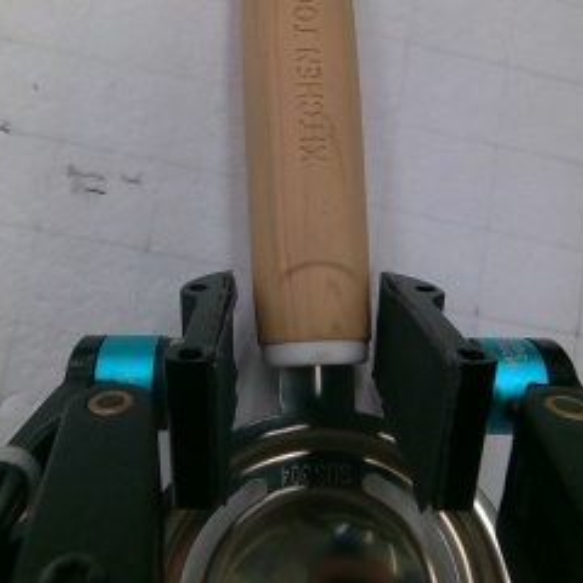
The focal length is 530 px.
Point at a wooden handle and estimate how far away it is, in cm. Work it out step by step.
Position in the image: (307, 156)
Endpoints: (250, 184), (364, 179)
Size in the image = sqrt((364 - 250)^2 + (184 - 179)^2) = 114 px
True size ≈ 2.1 cm
Distance from the camera = focal length * true size / size in the image = 530 * 2.1 / 114 = 9.8 cm
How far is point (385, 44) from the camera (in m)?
0.120
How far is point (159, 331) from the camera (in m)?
0.109
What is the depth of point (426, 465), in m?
0.073
